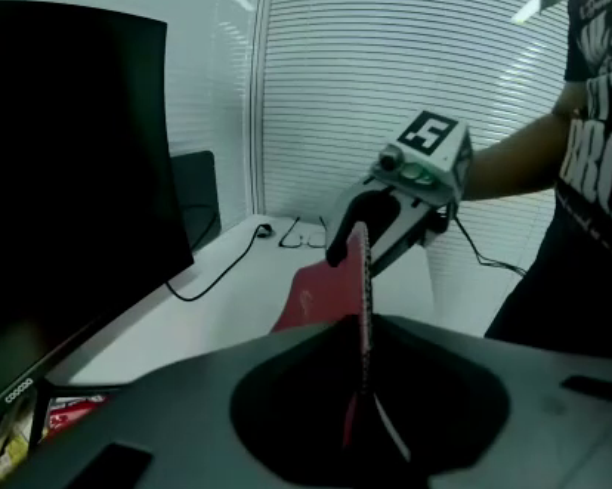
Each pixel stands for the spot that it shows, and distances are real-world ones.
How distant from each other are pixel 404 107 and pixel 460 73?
0.204 meters

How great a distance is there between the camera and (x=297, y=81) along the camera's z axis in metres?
0.607

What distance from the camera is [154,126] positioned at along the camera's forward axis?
10.25 inches

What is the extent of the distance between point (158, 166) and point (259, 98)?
0.546 metres

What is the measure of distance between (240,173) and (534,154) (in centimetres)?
80.0

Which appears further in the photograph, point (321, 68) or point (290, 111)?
point (290, 111)

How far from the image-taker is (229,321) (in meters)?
0.420

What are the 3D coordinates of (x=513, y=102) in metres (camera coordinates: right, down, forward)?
(0.603, -0.410, 0.394)

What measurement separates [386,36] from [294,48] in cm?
29.4

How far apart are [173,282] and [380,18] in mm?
898

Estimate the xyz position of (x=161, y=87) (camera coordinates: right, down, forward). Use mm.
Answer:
(-209, -201, 245)

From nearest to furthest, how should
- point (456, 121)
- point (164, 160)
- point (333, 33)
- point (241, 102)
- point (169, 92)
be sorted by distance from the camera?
point (456, 121) < point (164, 160) < point (169, 92) < point (333, 33) < point (241, 102)

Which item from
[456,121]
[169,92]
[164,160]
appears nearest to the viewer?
[456,121]

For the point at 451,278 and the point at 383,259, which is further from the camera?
the point at 451,278

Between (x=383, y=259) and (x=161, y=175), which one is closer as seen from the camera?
(x=383, y=259)

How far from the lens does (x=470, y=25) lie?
33.5 centimetres

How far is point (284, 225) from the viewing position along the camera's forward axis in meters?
0.770

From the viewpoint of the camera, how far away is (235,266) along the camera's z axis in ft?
1.849

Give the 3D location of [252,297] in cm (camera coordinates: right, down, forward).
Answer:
(-11.3, 11.2, 47.6)

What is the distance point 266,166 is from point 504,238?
0.893m

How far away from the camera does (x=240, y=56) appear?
554 millimetres

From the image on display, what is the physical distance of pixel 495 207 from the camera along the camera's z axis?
1.814ft

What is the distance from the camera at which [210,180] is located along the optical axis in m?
0.570
